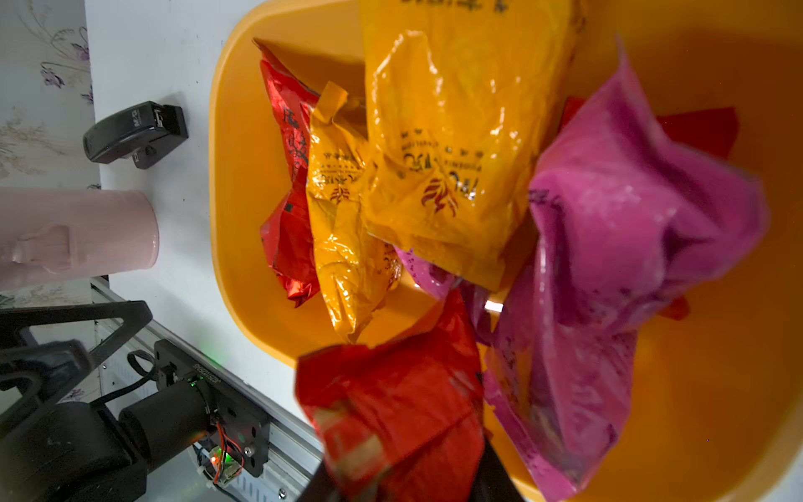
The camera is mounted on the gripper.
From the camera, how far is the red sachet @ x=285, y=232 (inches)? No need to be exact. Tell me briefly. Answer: The distance between the lens and the red sachet @ x=285, y=232 is 6 in.
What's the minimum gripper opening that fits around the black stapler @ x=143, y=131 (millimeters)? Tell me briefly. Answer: The physical width of the black stapler @ x=143, y=131 comes out to 62 mm.
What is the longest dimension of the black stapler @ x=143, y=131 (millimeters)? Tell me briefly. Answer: The overall length of the black stapler @ x=143, y=131 works out to 104 mm.
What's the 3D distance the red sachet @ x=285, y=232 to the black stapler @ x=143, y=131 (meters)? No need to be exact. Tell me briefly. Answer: The estimated distance from the black stapler @ x=143, y=131 to the red sachet @ x=285, y=232 is 0.22 m.
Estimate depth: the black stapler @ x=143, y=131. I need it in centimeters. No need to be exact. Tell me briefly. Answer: Measured from the camera, the black stapler @ x=143, y=131 is 26 cm away.
